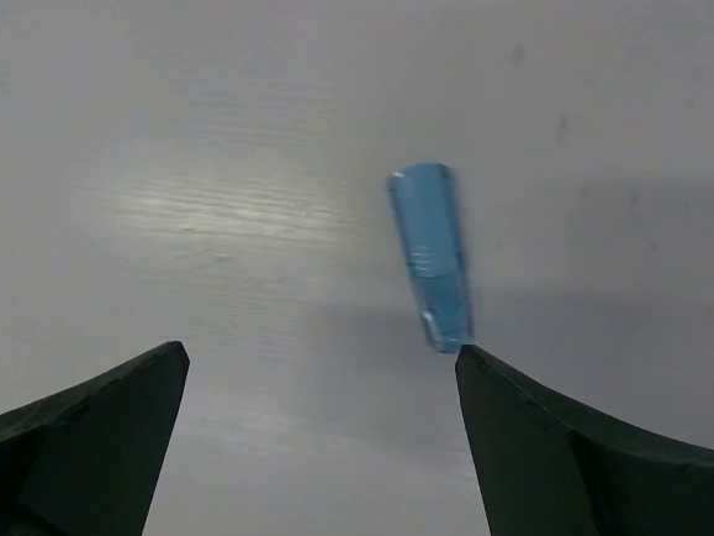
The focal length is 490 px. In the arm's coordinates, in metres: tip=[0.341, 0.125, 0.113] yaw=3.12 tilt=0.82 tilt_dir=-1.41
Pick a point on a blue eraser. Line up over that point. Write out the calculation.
Blue eraser: pixel (421, 188)
Spot straight below the gripper: (362, 320)
Error right in the picture ≈ 0.029 m
Error up in the picture ≈ 0.061 m
Picture right, in the arm's axes = (cos(yaw), sin(yaw)) = (cos(3.12), sin(3.12)) = (-1.000, 0.022)
Picture up, in the arm's axes = (-sin(yaw), cos(yaw)) = (-0.022, -1.000)
Move = error right × picture right + error up × picture up = 0.029 × (-1.000, 0.022) + 0.061 × (-0.022, -1.000) = (-0.030, -0.060) m
Target = tip + move = (0.341, 0.125) + (-0.030, -0.060) = (0.311, 0.065) m
Distance to move = √((-0.030)² + (-0.060)²) = 0.067 m
Lined up before the move (within 0.02 m)? 0.067 ≥ 0.02, so no
